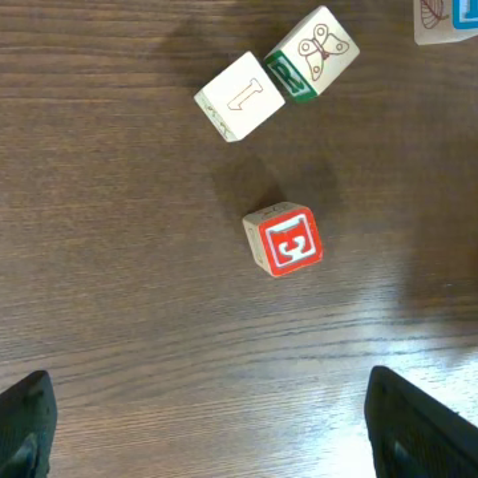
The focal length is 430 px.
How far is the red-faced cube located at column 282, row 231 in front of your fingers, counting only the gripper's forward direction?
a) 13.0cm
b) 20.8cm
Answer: a
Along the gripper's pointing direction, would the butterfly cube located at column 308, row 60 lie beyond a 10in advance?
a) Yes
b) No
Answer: b
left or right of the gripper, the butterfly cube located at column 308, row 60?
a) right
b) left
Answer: a
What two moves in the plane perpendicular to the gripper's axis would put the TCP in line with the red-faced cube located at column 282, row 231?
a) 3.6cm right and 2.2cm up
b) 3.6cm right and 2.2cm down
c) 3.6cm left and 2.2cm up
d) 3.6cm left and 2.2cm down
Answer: b
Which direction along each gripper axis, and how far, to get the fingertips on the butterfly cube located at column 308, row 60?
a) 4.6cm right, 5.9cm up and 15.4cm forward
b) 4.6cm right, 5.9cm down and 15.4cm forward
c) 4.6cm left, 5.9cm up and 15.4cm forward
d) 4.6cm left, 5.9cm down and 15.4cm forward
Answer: a
